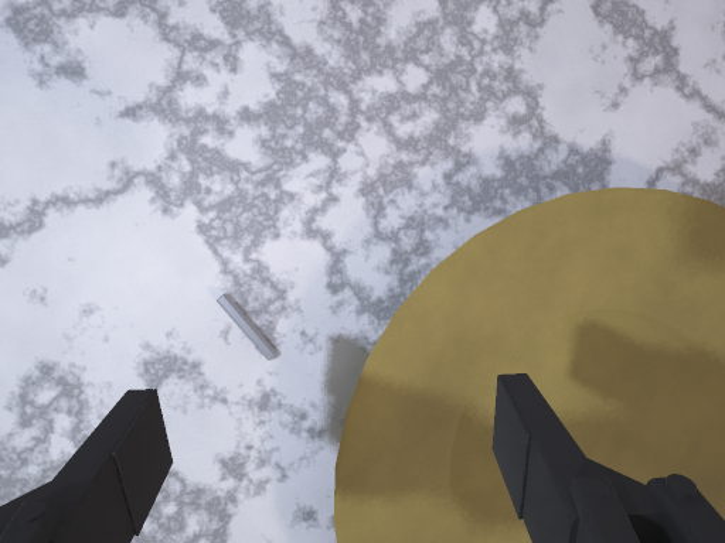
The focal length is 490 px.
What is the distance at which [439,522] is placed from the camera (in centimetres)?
22.8

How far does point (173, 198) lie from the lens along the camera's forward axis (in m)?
0.21

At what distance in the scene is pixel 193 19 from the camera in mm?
213

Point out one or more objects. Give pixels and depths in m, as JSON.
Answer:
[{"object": "plate", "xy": [560, 318], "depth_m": 0.235}]

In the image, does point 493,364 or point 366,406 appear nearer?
point 366,406

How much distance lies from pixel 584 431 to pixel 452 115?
16.7 centimetres

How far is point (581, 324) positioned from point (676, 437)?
0.08 metres

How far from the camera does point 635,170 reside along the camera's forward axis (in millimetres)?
243

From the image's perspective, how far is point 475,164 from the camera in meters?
0.23

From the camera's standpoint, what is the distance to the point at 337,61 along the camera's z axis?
0.22 metres

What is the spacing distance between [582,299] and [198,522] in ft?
0.68

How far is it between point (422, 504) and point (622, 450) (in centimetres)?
10.4

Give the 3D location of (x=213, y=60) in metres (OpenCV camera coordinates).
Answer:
(-0.066, -0.093, 0.214)

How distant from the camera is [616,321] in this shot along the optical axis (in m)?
0.24

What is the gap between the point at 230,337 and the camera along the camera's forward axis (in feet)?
0.72

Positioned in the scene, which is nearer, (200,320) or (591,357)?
(200,320)

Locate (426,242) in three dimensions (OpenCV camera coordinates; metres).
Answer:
(0.030, -0.014, 0.230)
